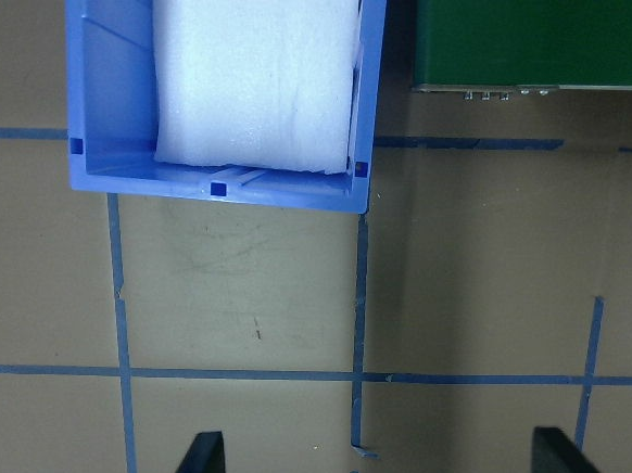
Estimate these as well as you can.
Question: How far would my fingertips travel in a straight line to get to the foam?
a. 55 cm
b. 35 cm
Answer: b.

